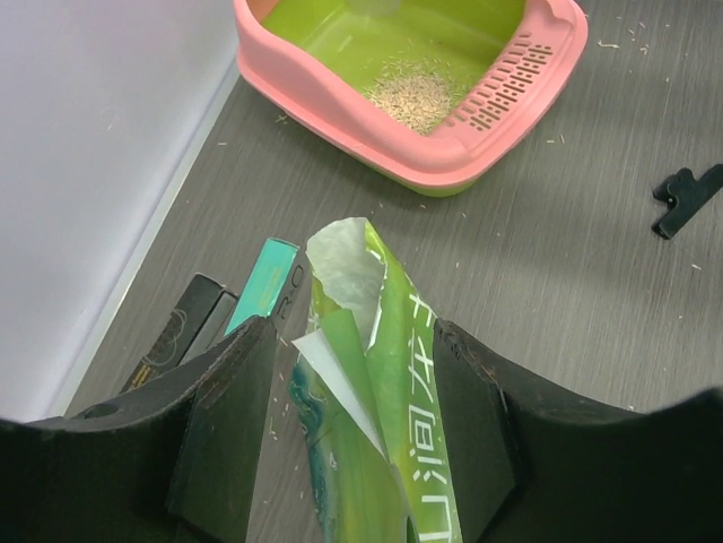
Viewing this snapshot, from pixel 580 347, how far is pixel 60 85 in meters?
0.591

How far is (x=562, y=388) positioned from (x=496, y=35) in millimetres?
581

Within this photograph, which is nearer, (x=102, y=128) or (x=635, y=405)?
(x=635, y=405)

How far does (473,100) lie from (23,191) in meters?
0.469

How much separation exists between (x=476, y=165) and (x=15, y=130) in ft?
1.468

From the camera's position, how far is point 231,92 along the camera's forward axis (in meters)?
0.632

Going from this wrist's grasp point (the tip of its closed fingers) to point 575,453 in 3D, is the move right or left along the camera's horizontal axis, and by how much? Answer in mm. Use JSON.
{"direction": "right", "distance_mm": 29}

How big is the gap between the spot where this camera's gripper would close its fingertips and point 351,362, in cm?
5.8

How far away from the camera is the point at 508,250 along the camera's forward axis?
48.2cm

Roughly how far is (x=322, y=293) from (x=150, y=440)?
22.8 centimetres

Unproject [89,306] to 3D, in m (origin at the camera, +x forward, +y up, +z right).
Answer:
(0.560, -0.041, -0.348)

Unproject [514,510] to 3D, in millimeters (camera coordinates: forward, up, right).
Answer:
(76, -41, 26)

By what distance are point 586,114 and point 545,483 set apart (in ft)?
1.827

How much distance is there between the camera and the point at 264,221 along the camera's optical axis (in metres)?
0.552

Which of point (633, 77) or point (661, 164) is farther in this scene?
point (633, 77)

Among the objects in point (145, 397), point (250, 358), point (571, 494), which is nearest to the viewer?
point (571, 494)

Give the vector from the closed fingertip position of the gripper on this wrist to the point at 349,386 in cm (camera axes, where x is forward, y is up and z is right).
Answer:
(4.8, -3.2, -0.2)

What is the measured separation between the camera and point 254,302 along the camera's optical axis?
1.532 feet

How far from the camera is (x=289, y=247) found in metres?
0.482

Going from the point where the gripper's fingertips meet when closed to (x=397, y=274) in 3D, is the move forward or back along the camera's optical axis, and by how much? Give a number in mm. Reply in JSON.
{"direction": "forward", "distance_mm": 135}

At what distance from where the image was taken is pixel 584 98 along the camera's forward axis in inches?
20.65

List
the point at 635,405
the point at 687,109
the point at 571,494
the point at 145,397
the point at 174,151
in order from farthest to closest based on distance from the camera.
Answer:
the point at 174,151
the point at 687,109
the point at 635,405
the point at 145,397
the point at 571,494

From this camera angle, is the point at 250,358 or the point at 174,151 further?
the point at 174,151

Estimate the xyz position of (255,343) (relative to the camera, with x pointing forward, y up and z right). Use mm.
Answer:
(124, -19, -30)

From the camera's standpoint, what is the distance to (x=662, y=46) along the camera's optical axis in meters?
0.529

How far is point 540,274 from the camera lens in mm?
467

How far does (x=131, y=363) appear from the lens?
0.523 metres
